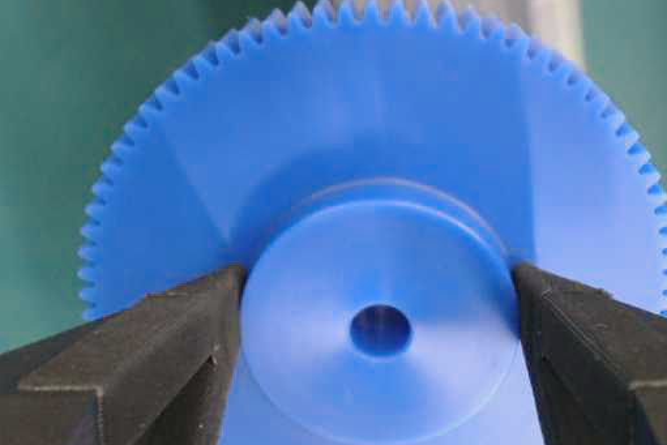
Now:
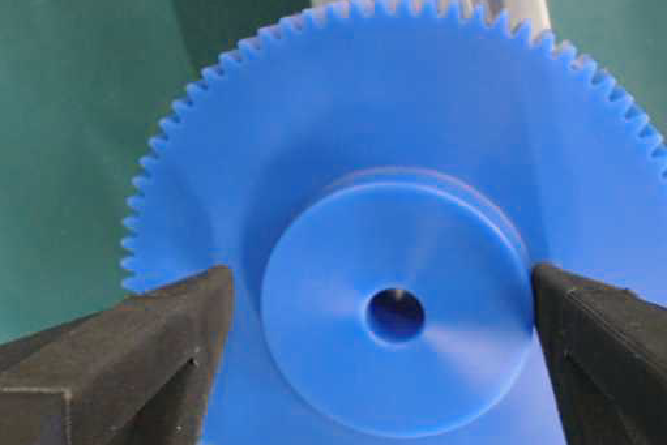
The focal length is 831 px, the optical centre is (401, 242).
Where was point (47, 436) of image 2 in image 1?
on the gripper
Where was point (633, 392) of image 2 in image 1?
on the gripper
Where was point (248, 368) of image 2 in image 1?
hidden
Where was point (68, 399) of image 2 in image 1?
on the gripper
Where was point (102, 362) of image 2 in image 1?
on the gripper
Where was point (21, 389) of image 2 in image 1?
on the gripper
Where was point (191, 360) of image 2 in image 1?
on the gripper
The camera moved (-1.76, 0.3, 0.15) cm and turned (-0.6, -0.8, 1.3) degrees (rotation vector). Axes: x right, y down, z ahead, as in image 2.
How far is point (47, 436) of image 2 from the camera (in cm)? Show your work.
In image 1: it moves with the camera, so can't triangulate
Depth by eye ≈ 9.2 cm
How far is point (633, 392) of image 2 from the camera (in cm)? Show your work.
In image 1: it moves with the camera, so can't triangulate
Depth by eye ≈ 10.6 cm
